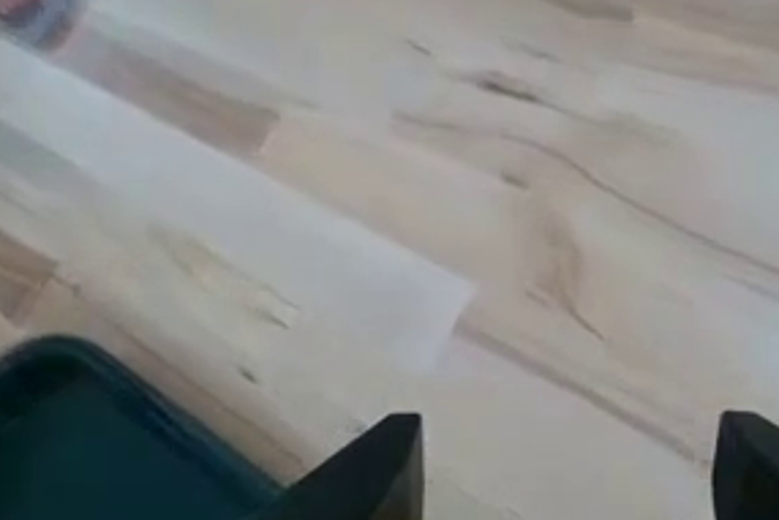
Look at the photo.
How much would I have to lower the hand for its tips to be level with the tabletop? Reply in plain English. The drop is 19.1 cm.
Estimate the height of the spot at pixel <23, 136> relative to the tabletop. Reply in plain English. Its height is 0.0 cm.
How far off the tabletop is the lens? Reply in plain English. The camera is at 29.4 cm.
